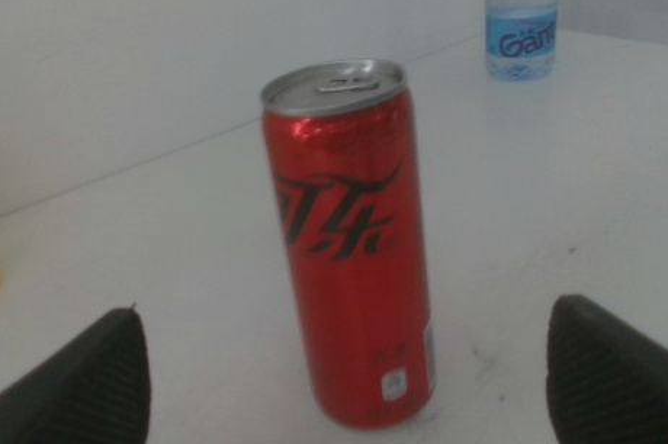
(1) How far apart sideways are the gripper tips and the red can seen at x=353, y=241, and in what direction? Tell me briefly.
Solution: Just about 0.7 centimeters to the right.
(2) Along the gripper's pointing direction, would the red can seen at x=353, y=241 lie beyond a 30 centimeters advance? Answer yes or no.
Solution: no
